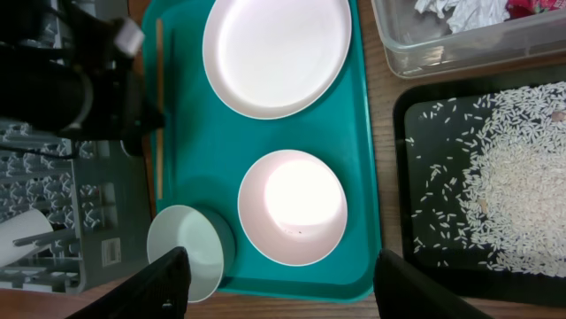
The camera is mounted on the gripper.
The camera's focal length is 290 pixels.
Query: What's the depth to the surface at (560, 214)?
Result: 24.4 centimeters
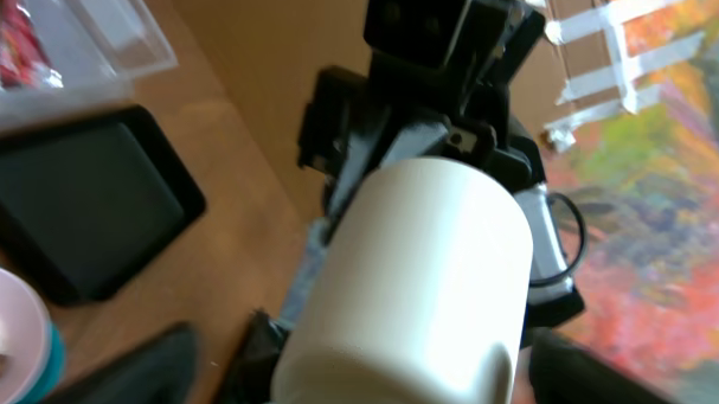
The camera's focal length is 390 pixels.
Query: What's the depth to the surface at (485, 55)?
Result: 17.8 centimeters
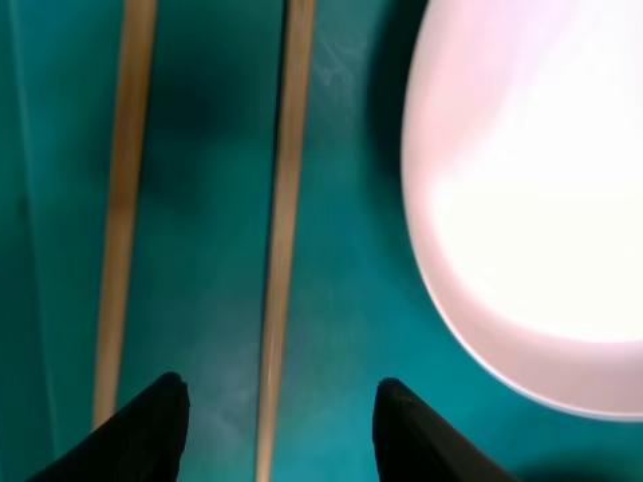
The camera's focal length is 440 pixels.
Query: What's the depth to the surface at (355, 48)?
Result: 12.4 centimeters
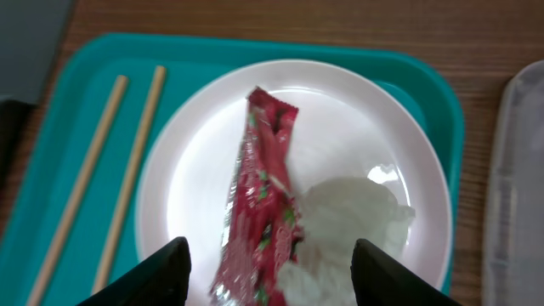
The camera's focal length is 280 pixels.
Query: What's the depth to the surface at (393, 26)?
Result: 19.2 centimeters
